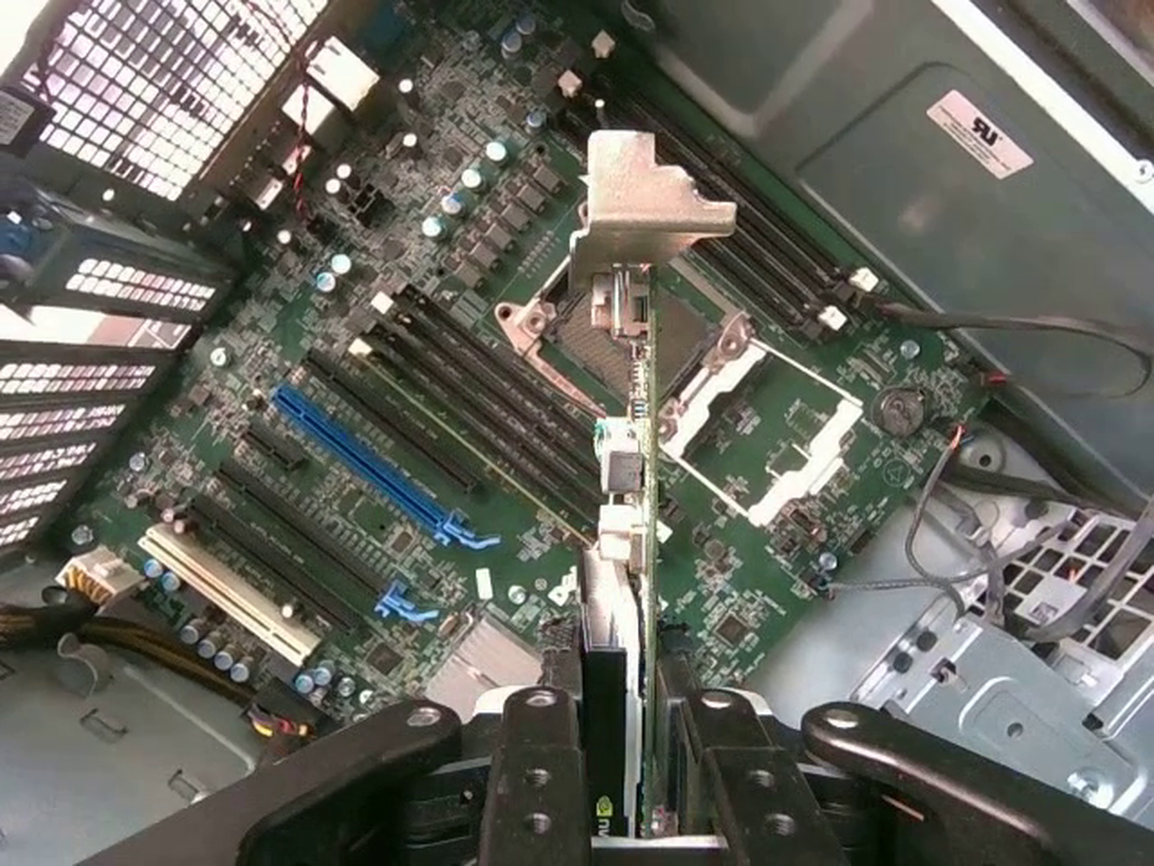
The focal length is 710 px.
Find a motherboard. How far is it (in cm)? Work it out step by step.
Pixel: (354, 500)
Edges: (273, 236), (772, 645)
Apparent span = sqrt((772 - 273)^2 + (645 - 236)^2) = 645 px
True span: about 28.3 cm
Depth = focal length * true span / apparent span = 710 * 28.3 / 645 = 31.2 cm
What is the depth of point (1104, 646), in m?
0.27
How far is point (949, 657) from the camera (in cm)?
24.5
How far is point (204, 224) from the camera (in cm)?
27.5
